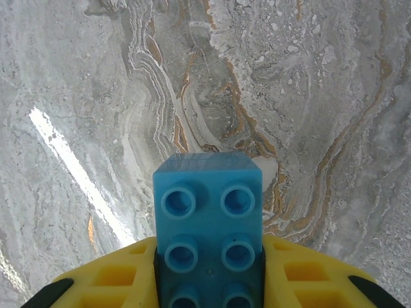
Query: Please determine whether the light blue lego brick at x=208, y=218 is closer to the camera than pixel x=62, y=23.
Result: Yes
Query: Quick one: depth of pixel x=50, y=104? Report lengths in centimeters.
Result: 14.6 cm
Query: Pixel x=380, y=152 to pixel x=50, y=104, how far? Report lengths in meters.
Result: 0.198 m
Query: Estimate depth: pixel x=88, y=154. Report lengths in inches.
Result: 5.9 in
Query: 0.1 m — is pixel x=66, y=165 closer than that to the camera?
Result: No
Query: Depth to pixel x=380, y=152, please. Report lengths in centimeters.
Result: 14.9 cm
